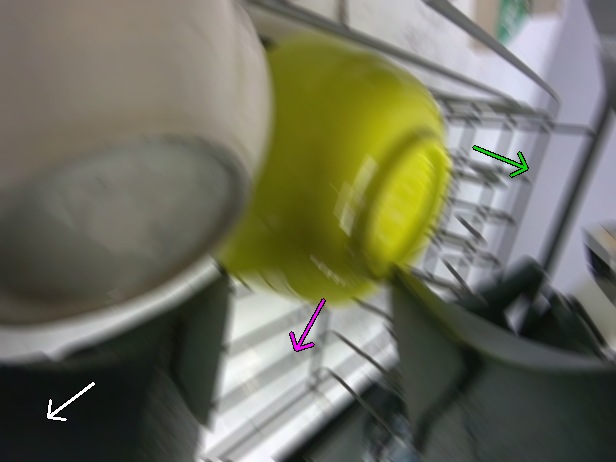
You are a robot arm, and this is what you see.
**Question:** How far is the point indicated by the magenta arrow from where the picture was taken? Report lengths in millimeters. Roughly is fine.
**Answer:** 265 mm.

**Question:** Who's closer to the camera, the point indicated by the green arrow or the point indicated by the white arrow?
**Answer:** The point indicated by the white arrow.

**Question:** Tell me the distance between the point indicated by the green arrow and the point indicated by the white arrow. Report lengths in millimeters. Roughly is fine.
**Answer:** 716 mm.

